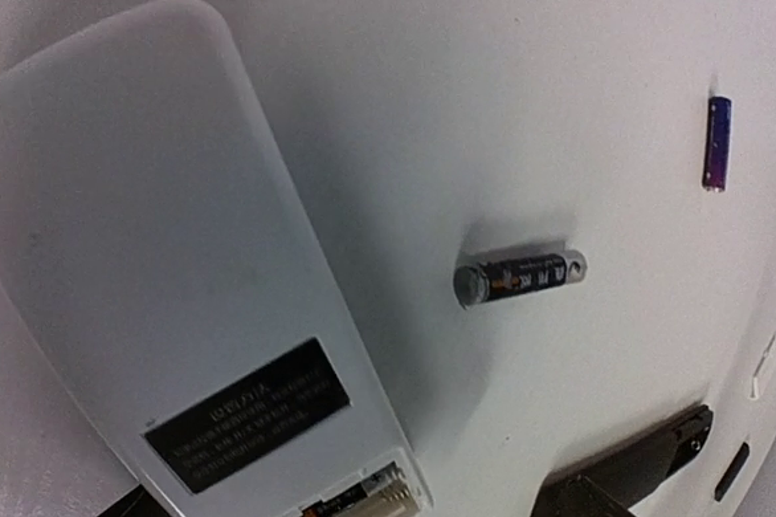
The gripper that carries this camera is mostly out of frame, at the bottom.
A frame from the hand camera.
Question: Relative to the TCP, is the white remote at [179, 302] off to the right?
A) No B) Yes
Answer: A

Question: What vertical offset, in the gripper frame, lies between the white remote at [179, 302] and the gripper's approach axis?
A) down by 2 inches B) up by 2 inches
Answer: B

